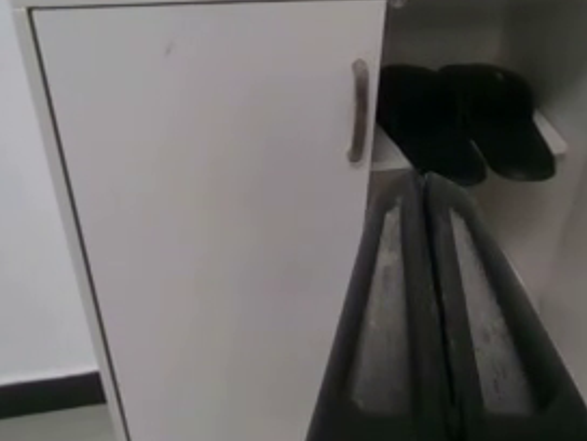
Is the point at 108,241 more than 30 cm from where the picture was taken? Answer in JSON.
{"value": true}

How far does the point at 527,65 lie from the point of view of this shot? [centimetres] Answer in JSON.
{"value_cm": 72.1}

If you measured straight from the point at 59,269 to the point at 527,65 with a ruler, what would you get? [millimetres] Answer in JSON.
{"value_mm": 574}

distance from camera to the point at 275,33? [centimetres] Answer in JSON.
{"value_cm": 45.7}

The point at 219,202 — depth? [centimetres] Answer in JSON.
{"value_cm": 52.9}

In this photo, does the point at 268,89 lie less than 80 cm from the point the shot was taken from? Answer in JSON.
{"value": true}

